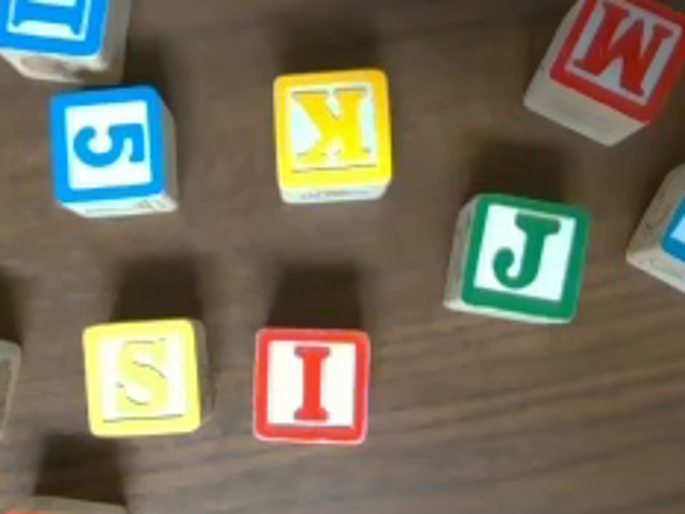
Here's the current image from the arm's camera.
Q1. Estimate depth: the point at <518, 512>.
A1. 280 mm

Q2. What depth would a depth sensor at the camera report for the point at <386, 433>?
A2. 281 mm

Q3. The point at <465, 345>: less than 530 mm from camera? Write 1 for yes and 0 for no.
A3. 1

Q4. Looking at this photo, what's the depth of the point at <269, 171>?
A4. 287 mm

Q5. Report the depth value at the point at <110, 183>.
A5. 255 mm

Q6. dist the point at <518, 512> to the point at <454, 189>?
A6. 97 mm

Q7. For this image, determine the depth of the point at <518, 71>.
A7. 292 mm

